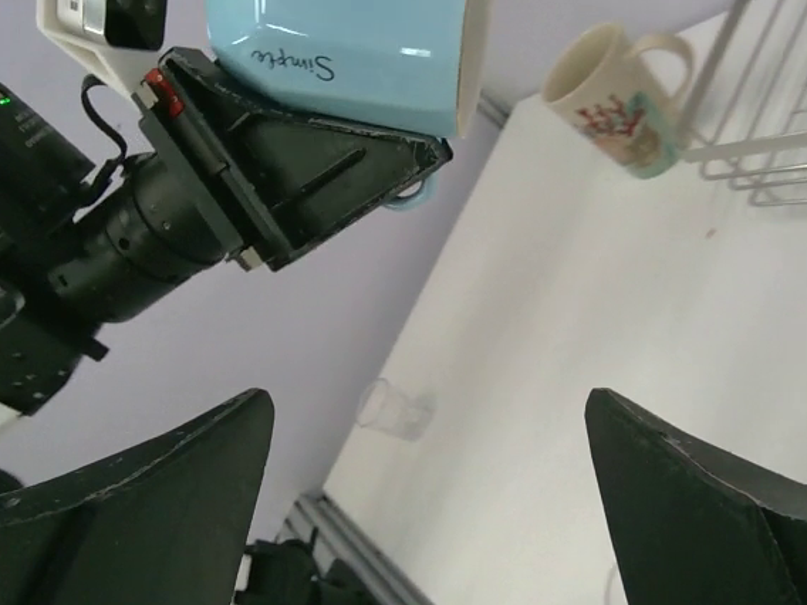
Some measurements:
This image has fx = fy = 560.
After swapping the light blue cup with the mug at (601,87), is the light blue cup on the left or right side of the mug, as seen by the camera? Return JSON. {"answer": "right"}
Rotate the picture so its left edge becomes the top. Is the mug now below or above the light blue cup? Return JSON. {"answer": "below"}
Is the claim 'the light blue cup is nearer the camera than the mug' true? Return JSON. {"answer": "yes"}
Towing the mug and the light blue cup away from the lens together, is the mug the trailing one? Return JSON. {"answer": "no"}
